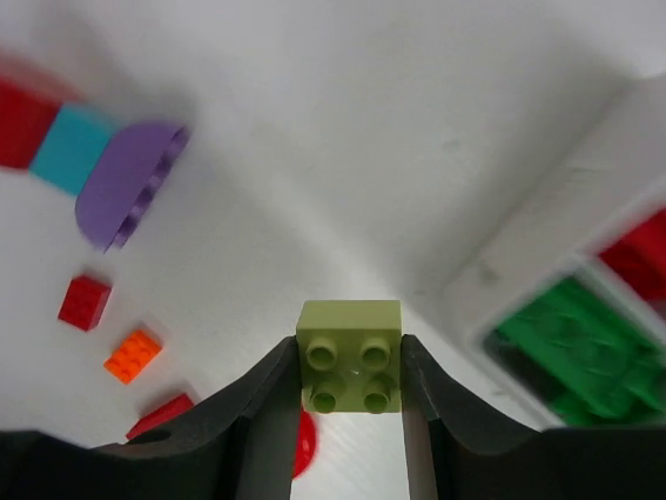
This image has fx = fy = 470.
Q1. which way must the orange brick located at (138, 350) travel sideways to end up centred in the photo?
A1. right

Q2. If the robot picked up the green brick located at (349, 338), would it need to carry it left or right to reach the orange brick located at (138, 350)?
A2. left

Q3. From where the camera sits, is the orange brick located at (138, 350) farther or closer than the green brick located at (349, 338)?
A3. farther

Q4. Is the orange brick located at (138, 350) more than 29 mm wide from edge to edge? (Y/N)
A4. N

